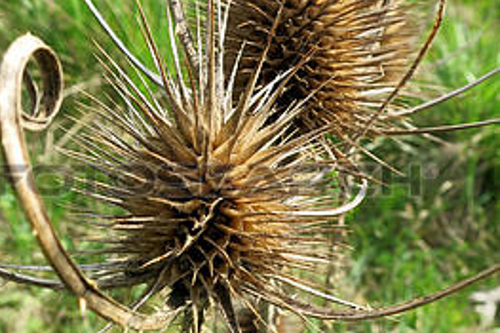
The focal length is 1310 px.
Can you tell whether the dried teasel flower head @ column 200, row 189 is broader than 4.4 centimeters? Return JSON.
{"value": true}
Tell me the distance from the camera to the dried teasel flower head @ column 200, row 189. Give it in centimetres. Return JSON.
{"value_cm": 39.9}
